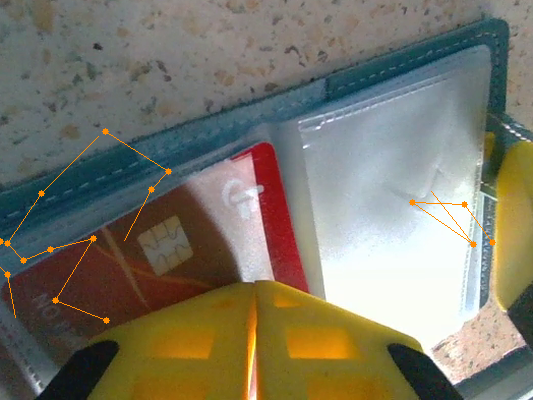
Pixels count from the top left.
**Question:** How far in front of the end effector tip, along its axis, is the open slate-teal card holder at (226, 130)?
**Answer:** Something like 0.008 metres.

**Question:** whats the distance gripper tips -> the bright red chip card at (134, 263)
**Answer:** Around 0.031 metres to the bright red chip card at (134, 263).

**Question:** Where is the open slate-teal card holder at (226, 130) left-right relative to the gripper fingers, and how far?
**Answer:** Best guess: 0.005 metres left.

